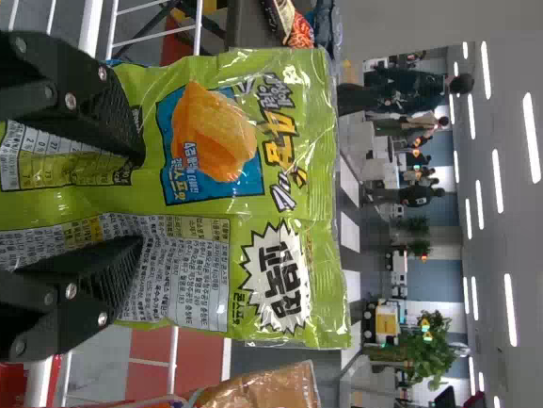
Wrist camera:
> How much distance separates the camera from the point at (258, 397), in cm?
17
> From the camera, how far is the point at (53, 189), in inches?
6
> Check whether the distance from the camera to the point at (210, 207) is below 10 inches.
Yes.
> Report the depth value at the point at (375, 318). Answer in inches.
248
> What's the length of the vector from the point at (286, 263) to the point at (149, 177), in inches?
3
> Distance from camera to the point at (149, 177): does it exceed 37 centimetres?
No.
